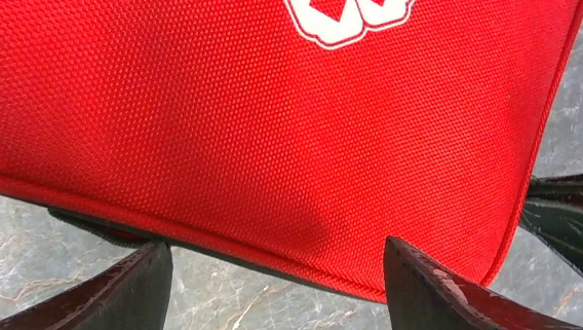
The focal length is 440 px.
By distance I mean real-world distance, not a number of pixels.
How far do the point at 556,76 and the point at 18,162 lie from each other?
0.229m

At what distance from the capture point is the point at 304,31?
0.154 m

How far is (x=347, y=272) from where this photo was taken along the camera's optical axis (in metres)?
0.167

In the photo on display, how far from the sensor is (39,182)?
0.412ft

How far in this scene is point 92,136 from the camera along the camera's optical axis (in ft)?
0.423

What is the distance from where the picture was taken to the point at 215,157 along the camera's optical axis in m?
0.144

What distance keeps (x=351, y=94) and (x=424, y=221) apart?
0.202 feet

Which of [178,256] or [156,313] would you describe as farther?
[178,256]

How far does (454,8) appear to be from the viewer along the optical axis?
18.0 cm

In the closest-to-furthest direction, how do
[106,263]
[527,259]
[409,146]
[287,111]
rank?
[287,111] → [409,146] → [106,263] → [527,259]

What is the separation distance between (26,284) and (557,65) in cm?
27.8

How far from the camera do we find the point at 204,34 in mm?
140

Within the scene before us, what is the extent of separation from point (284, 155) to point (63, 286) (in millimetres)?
144

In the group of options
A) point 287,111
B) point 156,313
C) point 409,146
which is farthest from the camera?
point 409,146

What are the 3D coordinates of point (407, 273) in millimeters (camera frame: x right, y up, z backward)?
(31, -29, -118)

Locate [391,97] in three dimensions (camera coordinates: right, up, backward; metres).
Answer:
(0.038, 0.026, -0.172)

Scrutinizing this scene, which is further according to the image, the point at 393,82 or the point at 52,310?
the point at 393,82

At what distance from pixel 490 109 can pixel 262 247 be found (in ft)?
0.380

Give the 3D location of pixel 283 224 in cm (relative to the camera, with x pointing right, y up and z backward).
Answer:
(-0.3, -2.1, -15.6)

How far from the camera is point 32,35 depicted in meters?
0.120

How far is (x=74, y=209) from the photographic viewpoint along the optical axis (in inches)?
5.08

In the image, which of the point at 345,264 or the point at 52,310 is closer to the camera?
the point at 52,310

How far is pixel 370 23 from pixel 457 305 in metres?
0.111
